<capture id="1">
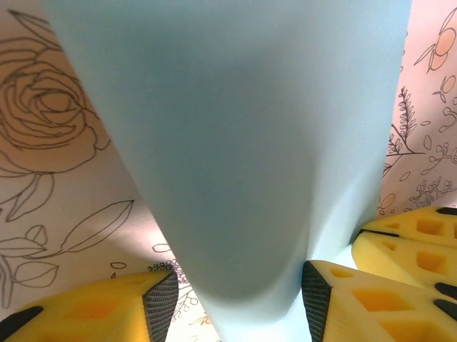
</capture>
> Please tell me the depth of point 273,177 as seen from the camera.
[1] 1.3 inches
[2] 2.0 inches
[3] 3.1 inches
[3] 3.1 inches
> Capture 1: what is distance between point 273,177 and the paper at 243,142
0.6 inches
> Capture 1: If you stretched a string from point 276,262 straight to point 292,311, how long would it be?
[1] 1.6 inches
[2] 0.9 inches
[1] 1.6 inches
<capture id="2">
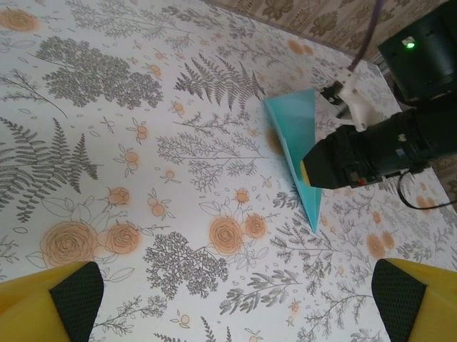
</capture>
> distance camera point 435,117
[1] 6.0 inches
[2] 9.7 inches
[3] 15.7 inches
[2] 9.7 inches
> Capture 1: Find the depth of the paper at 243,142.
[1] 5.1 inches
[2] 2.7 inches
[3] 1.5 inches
[2] 2.7 inches
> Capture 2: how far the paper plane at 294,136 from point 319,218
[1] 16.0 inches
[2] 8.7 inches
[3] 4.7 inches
[3] 4.7 inches
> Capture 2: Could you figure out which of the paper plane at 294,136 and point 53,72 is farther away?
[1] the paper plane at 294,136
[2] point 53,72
[1] the paper plane at 294,136
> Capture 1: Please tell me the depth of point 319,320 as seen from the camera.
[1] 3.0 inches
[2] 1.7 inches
[1] 3.0 inches
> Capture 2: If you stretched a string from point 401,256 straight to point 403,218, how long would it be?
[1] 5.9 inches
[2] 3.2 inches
[2] 3.2 inches
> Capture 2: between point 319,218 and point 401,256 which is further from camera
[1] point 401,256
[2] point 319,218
[1] point 401,256
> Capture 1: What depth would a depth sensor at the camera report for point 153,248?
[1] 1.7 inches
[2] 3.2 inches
[2] 3.2 inches
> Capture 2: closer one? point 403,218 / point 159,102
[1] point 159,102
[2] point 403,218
[1] point 159,102
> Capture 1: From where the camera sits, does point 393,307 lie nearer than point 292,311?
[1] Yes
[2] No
[1] Yes
